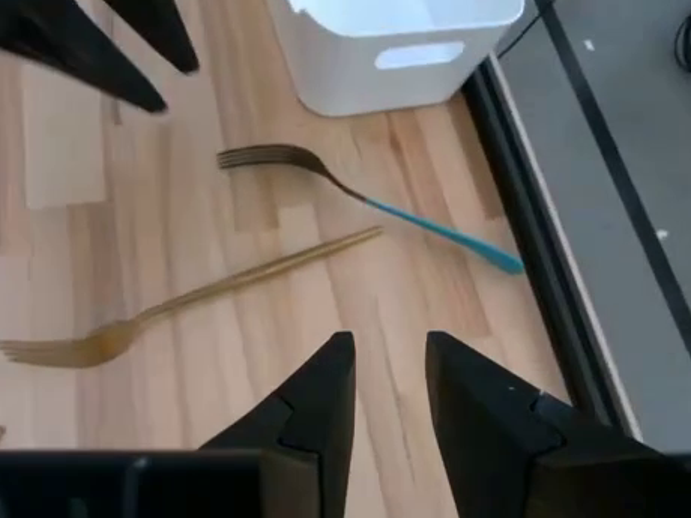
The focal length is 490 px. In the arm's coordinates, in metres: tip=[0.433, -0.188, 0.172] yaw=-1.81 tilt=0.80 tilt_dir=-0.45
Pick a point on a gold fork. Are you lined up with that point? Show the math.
Gold fork: at (188, 298)
Spot straight below the gripper: (304, 425)
Error right in the picture ≈ -0.069 m
Error up in the picture ≈ 0.066 m
Picture right, in the arm's axes = (cos(yaw), sin(yaw)) = (cos(-1.81), sin(-1.81)) = (-0.237, -0.972)
Picture up, in the arm's axes = (-sin(yaw), cos(yaw)) = (0.972, -0.237)
Move = error right * picture right + error up * picture up = -0.069 * (-0.237, -0.972) + 0.066 * (0.972, -0.237) = (0.081, 0.051) m
New position = tip + move = (0.433, -0.188) + (0.081, 0.051) = (0.514, -0.137) m
Distance to move = sqrt(0.081^2 + 0.051^2) = 0.096 m
Lined up (within 0.02 m)? 0.096 >= 0.02, so no
